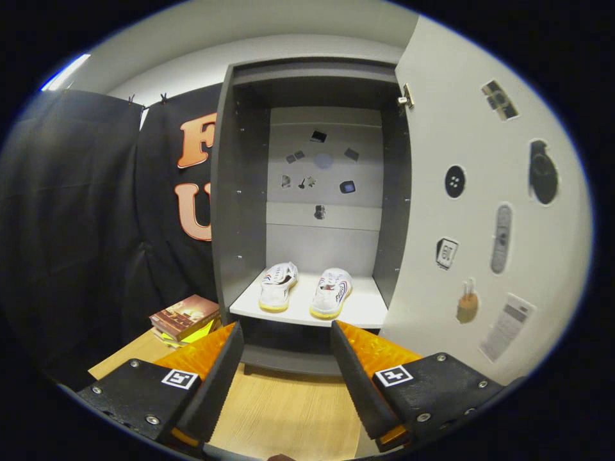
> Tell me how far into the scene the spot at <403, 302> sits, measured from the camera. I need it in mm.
340
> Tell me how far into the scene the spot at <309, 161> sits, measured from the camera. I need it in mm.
625
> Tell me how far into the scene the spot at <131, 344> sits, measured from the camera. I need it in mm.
469
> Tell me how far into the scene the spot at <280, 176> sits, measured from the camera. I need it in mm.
645
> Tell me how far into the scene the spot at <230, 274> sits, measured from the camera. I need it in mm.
446
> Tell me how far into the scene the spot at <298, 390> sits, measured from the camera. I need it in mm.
439
